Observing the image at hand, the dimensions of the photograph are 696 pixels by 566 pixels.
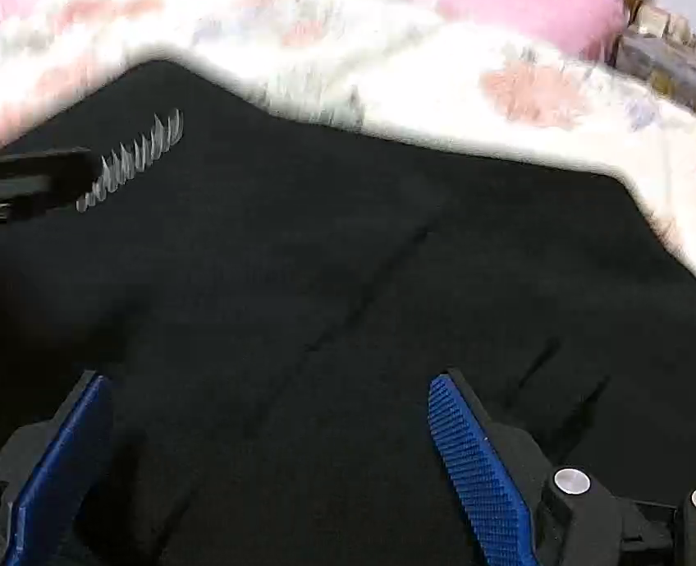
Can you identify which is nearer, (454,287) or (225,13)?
(454,287)

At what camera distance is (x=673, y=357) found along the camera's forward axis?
18.1 centimetres

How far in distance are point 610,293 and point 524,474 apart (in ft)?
0.473

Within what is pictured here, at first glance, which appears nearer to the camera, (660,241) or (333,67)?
(660,241)

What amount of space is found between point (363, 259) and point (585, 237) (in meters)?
0.106

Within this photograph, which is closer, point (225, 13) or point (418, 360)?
point (418, 360)

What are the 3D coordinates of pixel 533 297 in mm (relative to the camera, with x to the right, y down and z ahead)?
(76, 7, 198)

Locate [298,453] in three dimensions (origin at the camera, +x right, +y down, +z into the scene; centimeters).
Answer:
(-1.4, 5.3, 15.0)

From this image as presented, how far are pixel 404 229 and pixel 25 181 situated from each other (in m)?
0.146

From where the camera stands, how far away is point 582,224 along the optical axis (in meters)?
0.218

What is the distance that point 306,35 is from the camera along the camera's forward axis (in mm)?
400

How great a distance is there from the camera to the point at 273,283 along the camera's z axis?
0.190m

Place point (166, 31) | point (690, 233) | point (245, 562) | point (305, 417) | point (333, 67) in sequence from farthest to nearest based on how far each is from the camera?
point (166, 31) → point (333, 67) → point (690, 233) → point (305, 417) → point (245, 562)

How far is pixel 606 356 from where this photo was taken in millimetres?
183

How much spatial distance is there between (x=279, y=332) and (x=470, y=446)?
3.71 inches

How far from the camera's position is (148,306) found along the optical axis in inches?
7.01

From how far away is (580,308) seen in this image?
0.196 metres

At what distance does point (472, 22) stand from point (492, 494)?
1.523 ft

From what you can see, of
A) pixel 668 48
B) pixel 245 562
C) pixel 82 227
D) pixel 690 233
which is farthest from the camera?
pixel 668 48

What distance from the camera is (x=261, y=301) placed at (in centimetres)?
18.5

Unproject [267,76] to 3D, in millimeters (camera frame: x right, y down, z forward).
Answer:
(-56, -150, 344)

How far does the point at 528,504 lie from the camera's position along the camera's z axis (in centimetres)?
7.8

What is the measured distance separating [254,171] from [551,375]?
0.153 meters
